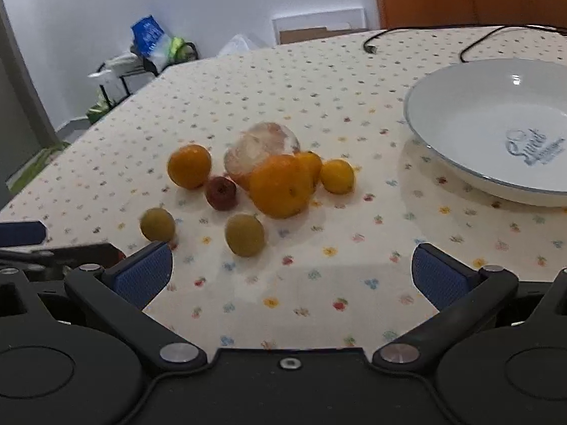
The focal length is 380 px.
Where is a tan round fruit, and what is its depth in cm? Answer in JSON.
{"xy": [336, 175], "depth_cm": 26.2}
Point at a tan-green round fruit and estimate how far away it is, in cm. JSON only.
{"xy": [244, 235], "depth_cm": 22.9}
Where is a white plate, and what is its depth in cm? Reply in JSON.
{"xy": [532, 133], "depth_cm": 26.9}
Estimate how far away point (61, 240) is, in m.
0.287
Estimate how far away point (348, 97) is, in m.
0.394
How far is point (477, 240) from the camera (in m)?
0.204
